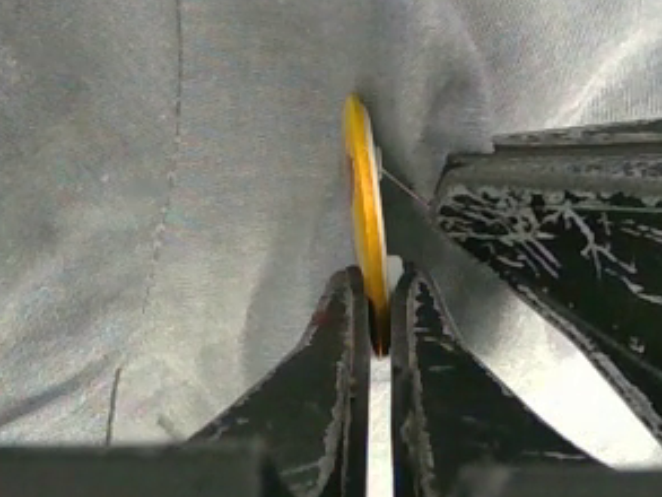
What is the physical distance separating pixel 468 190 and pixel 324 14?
0.127 ft

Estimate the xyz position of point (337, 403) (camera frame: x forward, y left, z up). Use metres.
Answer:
(0.093, -0.001, -0.016)

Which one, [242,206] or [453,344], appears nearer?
[453,344]

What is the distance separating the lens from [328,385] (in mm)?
98

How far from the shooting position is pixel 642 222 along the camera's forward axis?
0.352 feet

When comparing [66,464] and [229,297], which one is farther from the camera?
[229,297]

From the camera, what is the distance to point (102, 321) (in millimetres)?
182

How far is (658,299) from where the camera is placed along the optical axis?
11.2 centimetres

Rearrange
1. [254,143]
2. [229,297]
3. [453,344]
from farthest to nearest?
[229,297], [254,143], [453,344]

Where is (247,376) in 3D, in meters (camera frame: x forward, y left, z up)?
(0.198, 0.018, -0.028)

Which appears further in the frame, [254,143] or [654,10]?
[654,10]

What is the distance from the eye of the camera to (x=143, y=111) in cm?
17.0

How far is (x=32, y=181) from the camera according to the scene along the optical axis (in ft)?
0.55

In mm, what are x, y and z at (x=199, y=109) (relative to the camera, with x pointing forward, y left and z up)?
(170, 25, 27)

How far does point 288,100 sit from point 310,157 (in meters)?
0.01

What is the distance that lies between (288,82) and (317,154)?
0.01 metres

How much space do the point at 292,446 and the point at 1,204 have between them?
0.11 metres

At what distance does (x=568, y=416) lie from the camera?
23.2cm

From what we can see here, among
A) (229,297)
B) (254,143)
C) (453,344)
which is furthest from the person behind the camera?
(229,297)

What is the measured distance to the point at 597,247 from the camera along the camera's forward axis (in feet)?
0.38

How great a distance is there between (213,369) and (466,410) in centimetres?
11.2

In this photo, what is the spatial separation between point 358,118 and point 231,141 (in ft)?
0.14

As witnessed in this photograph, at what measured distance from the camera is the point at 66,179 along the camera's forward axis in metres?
0.17
